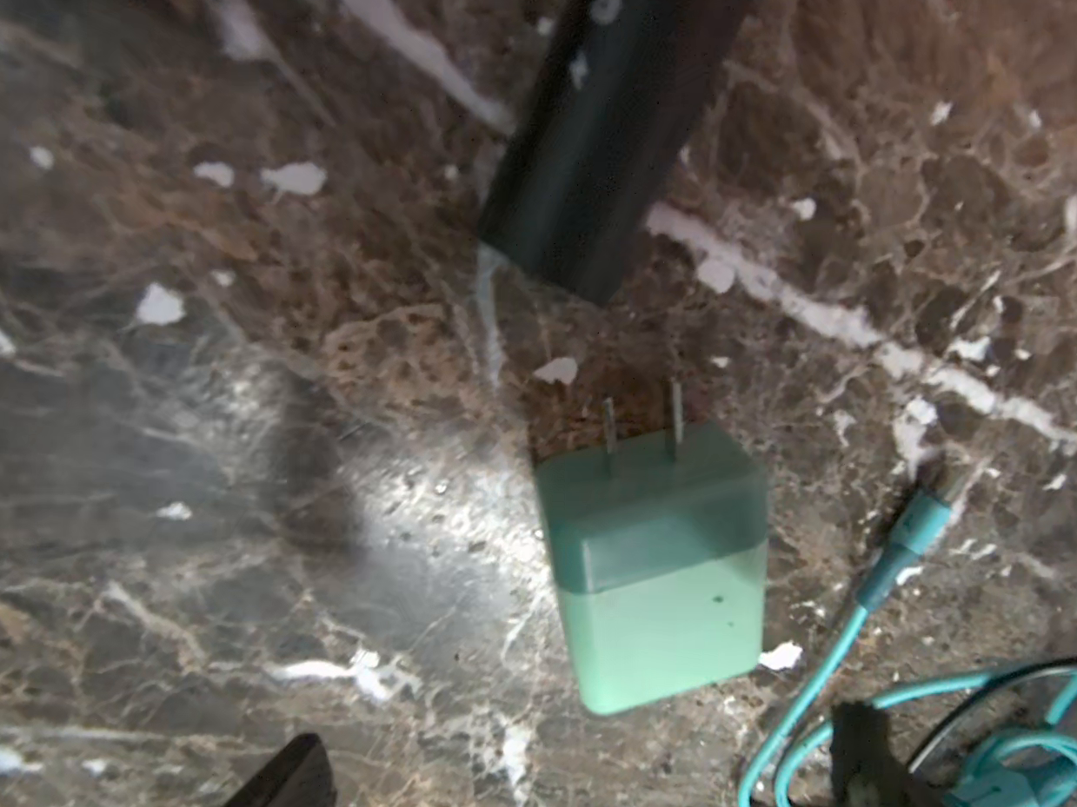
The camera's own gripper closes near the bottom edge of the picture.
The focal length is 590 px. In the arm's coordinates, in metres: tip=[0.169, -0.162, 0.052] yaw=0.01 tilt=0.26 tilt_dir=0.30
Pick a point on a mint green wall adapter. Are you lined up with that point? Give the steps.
Mint green wall adapter: at (652, 576)
Where the gripper would land: (532, 591)
Offset right in the picture ≈ 0.017 m
Offset up in the picture ≈ 0.020 m
Picture right, in the arm's axes = (cos(yaw), sin(yaw)) = (cos(0.01), sin(0.01)) = (1.000, 0.010)
Picture up, in the arm's axes = (-sin(yaw), cos(yaw)) = (-0.010, 1.000)
Move = offset right * picture right + offset up * picture up = 0.017 * (1.000, 0.010) + 0.020 * (-0.010, 1.000) = (0.017, 0.020) m
New position = tip + move = (0.169, -0.162) + (0.017, 0.020) = (0.186, -0.142) m
Length of the move = sqrt(0.017^2 + 0.020^2) = 0.026 m
Lined up (within 0.02 m)? 0.026 >= 0.02, so no
